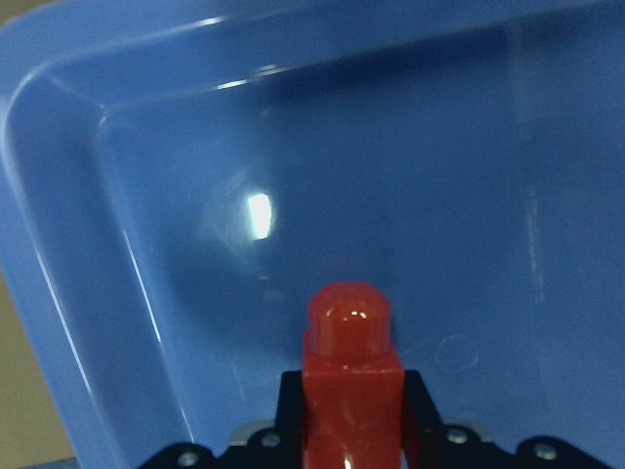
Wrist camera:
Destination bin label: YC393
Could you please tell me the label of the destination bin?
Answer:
YC393
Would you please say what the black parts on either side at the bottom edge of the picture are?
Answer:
They appear to be the jaws of a gripper.
Please tell me the depth of the spot at <457, 277> as seen from the camera. [cm] Roughly is fine.
Answer:
18 cm
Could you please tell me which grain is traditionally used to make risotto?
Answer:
Short-grain rice, such as Arborio.
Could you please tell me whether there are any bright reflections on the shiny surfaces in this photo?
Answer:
Yes, several bright reflections.
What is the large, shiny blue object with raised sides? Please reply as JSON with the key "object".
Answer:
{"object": "plastic tray"}
Depth-wise, the red block near <352, 375> or the spot at <197, 47>: which comes first?
Answer:
the red block near <352, 375>
